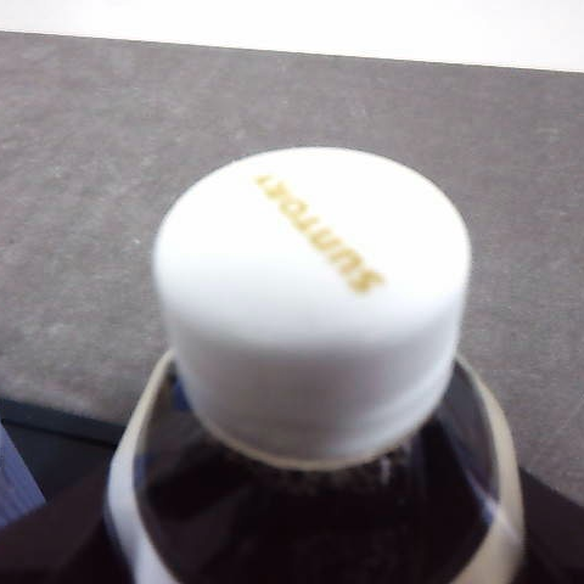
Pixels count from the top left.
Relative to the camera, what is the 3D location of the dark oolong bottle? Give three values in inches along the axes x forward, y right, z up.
(2.5, 0.0, -0.7)
